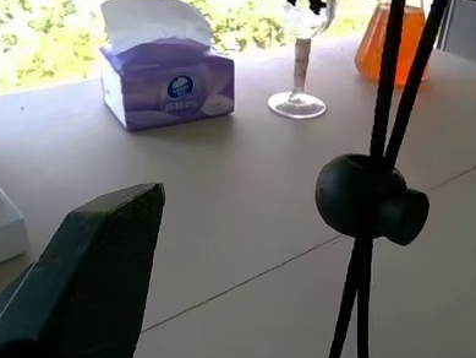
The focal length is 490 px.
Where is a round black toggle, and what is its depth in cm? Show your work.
Pixel: (354, 189)
Edge pixels: (318, 177), (423, 227)
Size in the image = √((423 − 318)² + (227 − 177)²) = 116 px
Actual size ≈ 2.5 cm
Depth = focal length × actual size ÷ size in the image = 490 × 2.5 ÷ 116 = 10.6 cm
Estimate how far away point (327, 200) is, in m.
0.105
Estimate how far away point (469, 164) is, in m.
0.463
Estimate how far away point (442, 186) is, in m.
0.422
